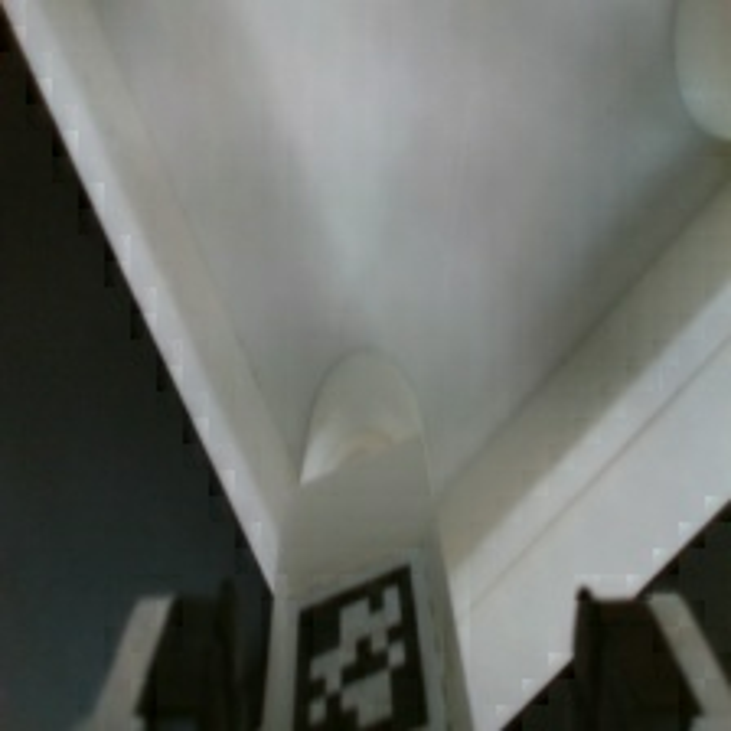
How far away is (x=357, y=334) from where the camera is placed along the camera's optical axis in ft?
0.48

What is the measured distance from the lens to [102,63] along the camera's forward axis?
0.422ft

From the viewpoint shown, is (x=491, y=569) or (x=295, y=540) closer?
(x=295, y=540)

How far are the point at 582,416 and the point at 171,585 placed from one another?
12.1cm

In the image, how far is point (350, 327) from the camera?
145 mm

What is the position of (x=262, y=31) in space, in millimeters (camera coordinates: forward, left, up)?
(133, 28, 48)

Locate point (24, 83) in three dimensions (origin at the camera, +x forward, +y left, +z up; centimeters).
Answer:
(13.6, 9.1, 4.1)

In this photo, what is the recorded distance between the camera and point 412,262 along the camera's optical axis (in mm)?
142

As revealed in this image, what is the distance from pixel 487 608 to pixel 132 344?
105 millimetres

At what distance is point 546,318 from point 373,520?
0.07 meters

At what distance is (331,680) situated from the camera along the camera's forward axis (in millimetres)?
81

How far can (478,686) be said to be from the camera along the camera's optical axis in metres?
0.13

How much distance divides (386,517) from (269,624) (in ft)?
0.24

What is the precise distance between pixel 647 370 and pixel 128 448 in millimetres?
138

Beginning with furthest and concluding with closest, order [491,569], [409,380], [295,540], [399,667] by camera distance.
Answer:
[409,380] > [491,569] > [295,540] > [399,667]

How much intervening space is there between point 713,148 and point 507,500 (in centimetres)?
7.7

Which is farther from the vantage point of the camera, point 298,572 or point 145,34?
point 145,34

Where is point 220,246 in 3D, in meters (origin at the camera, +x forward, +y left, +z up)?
(0.142, 0.041, 0.018)

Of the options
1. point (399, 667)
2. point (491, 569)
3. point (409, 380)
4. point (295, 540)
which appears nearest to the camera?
point (399, 667)

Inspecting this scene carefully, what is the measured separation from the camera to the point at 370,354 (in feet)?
0.48

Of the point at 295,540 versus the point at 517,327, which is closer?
the point at 295,540

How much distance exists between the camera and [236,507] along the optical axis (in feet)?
0.41

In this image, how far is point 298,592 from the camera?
9.4 centimetres
